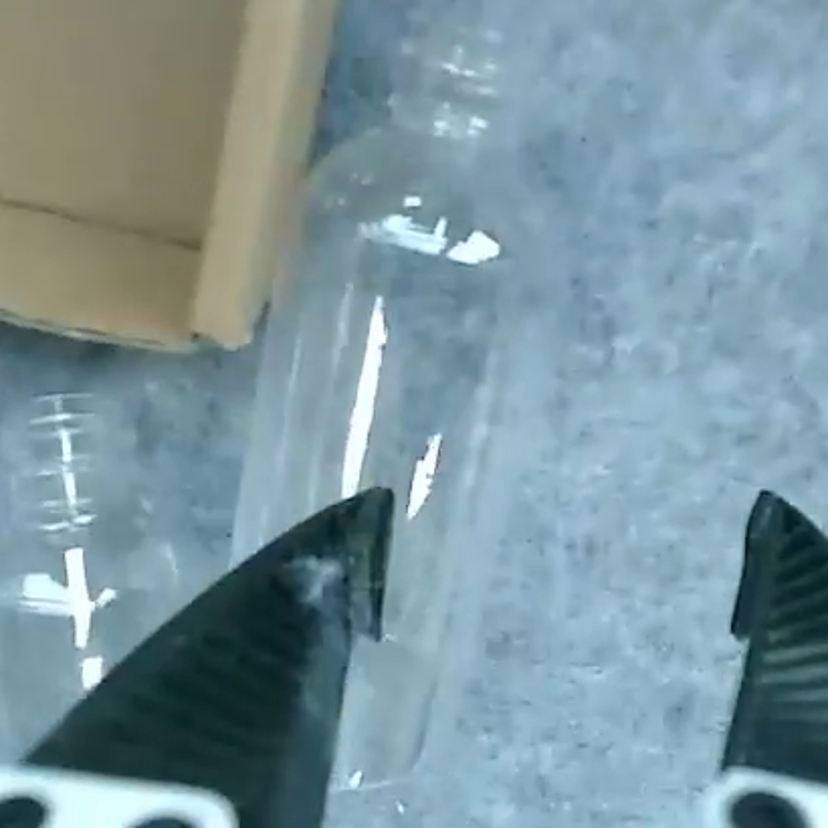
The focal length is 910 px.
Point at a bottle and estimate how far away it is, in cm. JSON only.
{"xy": [390, 303], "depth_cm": 15.2}
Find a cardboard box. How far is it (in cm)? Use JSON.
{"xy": [67, 55], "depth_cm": 13.9}
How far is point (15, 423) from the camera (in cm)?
16.0
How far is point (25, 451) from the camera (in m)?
0.161
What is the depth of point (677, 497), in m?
0.162
